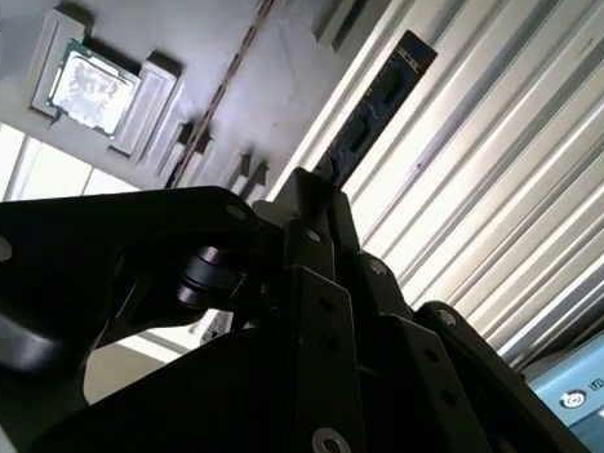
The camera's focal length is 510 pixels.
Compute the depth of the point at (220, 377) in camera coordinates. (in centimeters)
Roughly 7.7 cm
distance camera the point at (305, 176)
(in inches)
Roughly 5.9 in
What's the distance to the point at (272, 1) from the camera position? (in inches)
Roughly 9.0 in
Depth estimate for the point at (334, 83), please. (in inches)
Roughly 10.3 in
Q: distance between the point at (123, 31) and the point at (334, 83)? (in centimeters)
Roughly 10.7 cm
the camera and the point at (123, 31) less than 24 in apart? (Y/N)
Y
